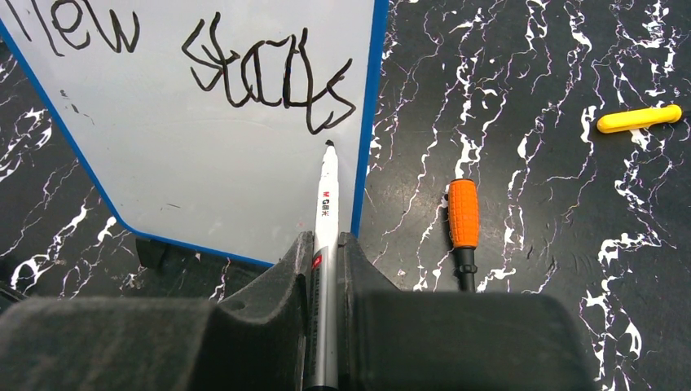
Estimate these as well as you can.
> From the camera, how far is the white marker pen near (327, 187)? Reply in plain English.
It's about 0.163 m away.
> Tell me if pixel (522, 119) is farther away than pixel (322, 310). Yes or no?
Yes
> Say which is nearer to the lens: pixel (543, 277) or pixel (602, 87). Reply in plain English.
Pixel (543, 277) is the nearer one.
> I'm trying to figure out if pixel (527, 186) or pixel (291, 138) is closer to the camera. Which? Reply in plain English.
pixel (291, 138)
